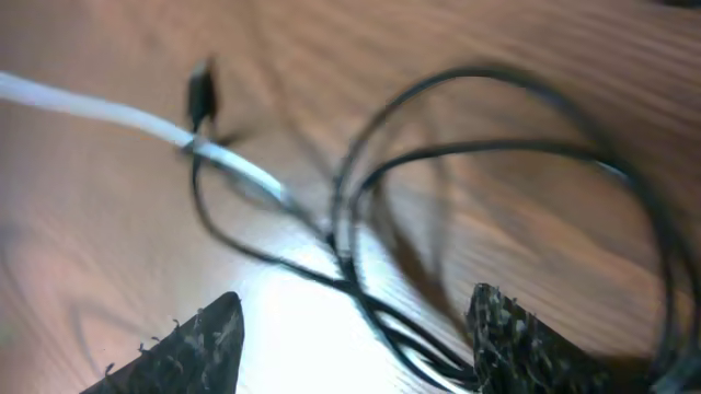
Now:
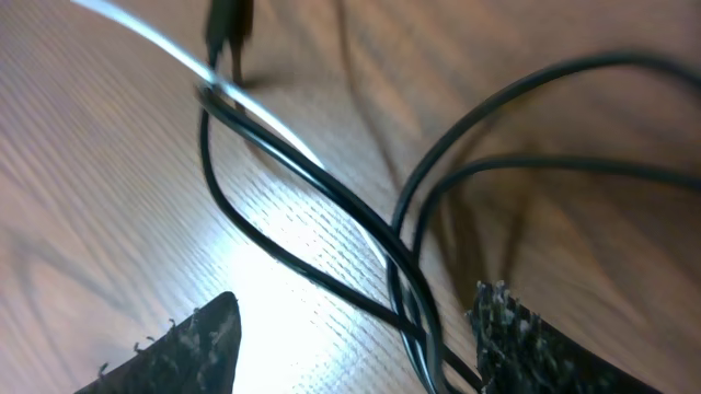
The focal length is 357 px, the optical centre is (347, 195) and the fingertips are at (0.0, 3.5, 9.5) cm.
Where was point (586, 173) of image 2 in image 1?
[470, 154]
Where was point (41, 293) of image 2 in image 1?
[90, 337]
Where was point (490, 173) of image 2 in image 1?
[400, 169]
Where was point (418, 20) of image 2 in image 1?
[330, 71]
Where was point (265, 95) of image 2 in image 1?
[237, 148]
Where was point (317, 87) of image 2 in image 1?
[271, 135]
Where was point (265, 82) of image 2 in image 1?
[236, 139]
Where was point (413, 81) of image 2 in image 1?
[335, 116]
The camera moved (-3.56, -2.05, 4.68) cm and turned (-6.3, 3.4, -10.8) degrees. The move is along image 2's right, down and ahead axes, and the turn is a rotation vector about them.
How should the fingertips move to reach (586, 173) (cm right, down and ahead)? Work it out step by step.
Match in image 1: (470, 154)
Lens distortion: small
Without the rotation = (470, 154) rotated by (6.3, -3.4, 10.8) degrees = (458, 137)
Shift in x = 458 - 586 = -128 px
Pixels from centre = 458 - 347 = 111 px
Depth = (focal length * move right - pixels from centre * move ahead) / shift = (357 * (-3.56) - 111 * 4.68) / (-128) = (-1270.92 - 519.48) / (-128) = -1790.4 / (-128) = 14.0 cm
Right of the camera = (x - centre x) * depth / focal length = (586 - 347) * 14.0 / 357 = 9.4 cm
Down from the camera = (y - centre y) * depth / focal length = (173 - 195) * 14.0 / 357 = -0.9 cm
Offset = (right, down, depth) - fingertips = (9.4, -0.9, 14.0) - (0.0, 3.5, 9.5) = (9.4, -4.4, 4.5) cm
Between the fingers? no
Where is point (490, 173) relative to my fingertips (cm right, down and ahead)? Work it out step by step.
Match in image 1: (400, 169)
Lens distortion: small
Without the rotation = (400, 169) rotated by (6.3, -3.4, 10.8) degrees = (387, 138)
Shift in x = 387 - 490 = -103 px
Pixels from centre = 387 - 347 = 40 px
Depth = (focal length * move right - pixels from centre * move ahead) / shift = (357 * (-3.56) - 40 * 4.68) / (-103) = (-1270.92 - 187.2) / (-103) = -1458.12 / (-103) = 14.2 cm
Right of the camera = (x - centre x) * depth / focal length = (490 - 347) * 14.2 / 357 = 5.7 cm
Down from the camera = (y - centre y) * depth / focal length = (173 - 195) * 14.2 / 357 = -0.9 cm
Offset = (right, down, depth) - fingertips = (5.7, -0.9, 14.2) - (0.0, 3.5, 9.5) = (5.7, -4.4, 4.7) cm
Between the fingers? no
